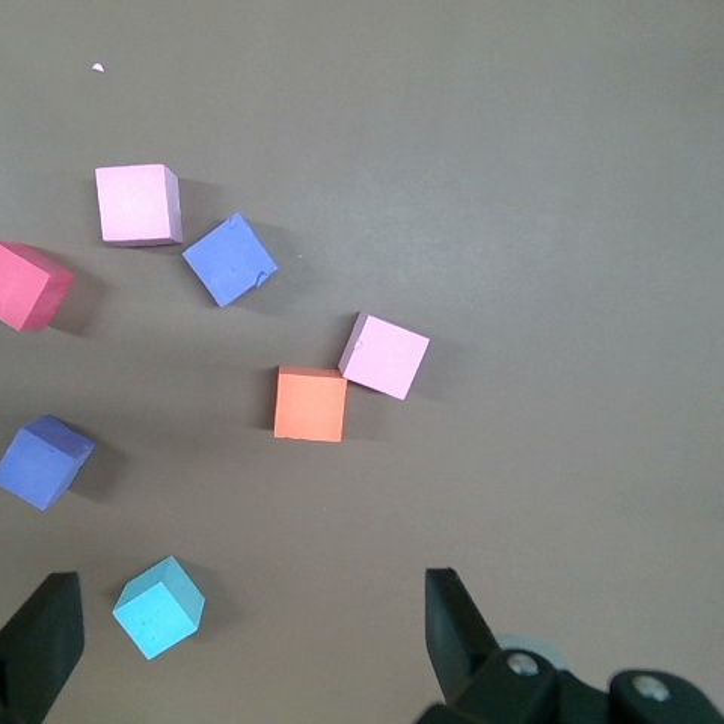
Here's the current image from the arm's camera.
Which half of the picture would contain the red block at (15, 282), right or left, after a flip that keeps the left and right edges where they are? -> left
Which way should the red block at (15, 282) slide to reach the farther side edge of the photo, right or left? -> right
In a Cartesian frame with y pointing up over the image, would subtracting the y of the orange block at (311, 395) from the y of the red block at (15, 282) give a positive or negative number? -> positive
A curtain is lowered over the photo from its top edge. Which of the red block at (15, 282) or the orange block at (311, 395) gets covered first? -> the red block
